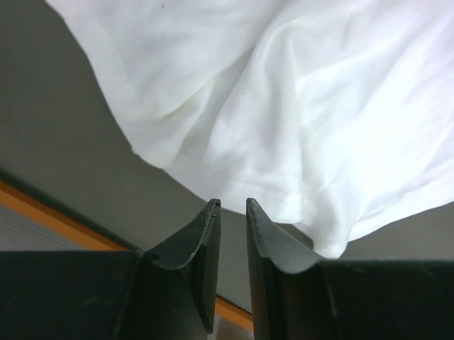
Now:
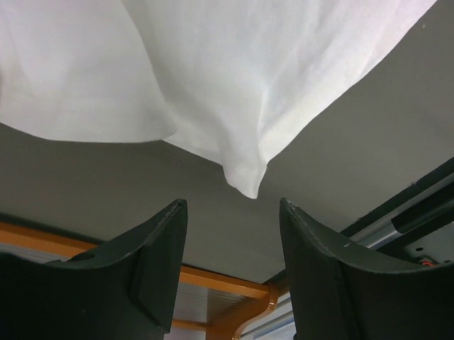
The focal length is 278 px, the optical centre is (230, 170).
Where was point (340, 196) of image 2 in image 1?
hidden
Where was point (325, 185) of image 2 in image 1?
hidden
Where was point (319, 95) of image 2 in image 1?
[406, 209]
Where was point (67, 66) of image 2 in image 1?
[248, 157]
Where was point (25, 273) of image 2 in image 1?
on the gripper
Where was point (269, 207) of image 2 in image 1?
hidden
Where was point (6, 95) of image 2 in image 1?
[184, 157]
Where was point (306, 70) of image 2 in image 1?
[404, 193]
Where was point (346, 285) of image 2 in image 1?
on the gripper
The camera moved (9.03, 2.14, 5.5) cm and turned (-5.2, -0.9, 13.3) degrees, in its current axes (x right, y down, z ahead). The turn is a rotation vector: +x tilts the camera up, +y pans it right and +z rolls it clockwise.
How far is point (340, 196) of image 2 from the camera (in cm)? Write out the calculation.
In image 1: hidden, so can't triangulate
Depth by eye ≈ 21.8 cm
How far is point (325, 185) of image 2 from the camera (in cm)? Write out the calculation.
In image 1: hidden, so can't triangulate
Depth by eye ≈ 21.0 cm
